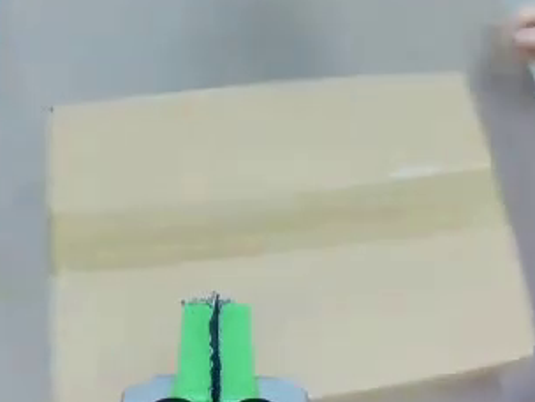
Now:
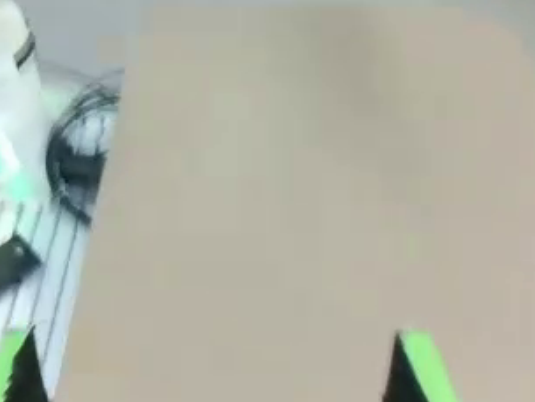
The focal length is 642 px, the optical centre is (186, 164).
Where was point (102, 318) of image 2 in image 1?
[4, 237]
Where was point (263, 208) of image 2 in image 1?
[163, 89]
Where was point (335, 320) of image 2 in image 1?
[253, 207]
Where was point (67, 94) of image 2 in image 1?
out of view
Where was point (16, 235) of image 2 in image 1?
out of view
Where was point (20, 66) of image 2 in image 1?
out of view
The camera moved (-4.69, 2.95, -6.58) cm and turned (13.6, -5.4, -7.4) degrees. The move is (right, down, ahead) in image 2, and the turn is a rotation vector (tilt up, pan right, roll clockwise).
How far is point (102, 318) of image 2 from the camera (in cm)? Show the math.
In image 1: (4, 237)
Lens distortion: too large to triangulate
Depth ≈ 61.9 cm
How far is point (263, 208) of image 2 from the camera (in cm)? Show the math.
In image 1: (163, 89)
Lens distortion: small
Corrected for the turn = (163, 89) rotated by (-13.6, 5.4, 7.4) degrees = (224, 243)
Shift in x = 224 − 263 = -39 px
Pixels from centre = 224 − 186 = 38 px
Depth = (focal length × move right − pixels from centre × move ahead) ÷ shift = (642 × (-4.69) − 38 × (-6.58)) ÷ (-39) = (-3010.98 − (-250.04)) ÷ (-39) = -2760.94 ÷ (-39) = 70.8 cm
